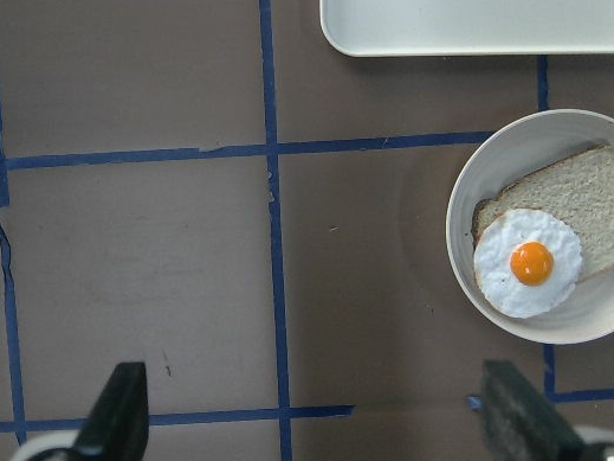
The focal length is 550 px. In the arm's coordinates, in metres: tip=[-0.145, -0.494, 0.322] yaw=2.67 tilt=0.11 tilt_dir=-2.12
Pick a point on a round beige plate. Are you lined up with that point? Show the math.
Round beige plate: pixel (596, 313)
Where the gripper would land: (281, 240)
Error right in the image: about 0.275 m
Error up in the image: about -0.068 m
Image right, in the arm's axes = (cos(yaw), sin(yaw)) = (cos(2.67), sin(2.67)) = (-0.891, 0.454)
Image up, in the arm's axes = (-sin(yaw), cos(yaw)) = (-0.454, -0.891)
Move = error right * image right + error up * image up = 0.275 * (-0.891, 0.454) + (-0.068) * (-0.454, -0.891) = (-0.214, 0.185) m
New position = tip + move = (-0.145, -0.494) + (-0.214, 0.185) = (-0.359, -0.309) m
Distance to move = sqrt((-0.214)^2 + 0.185^2) = 0.283 m
Lined up (within 0.02 m)? 0.283 >= 0.02, so no
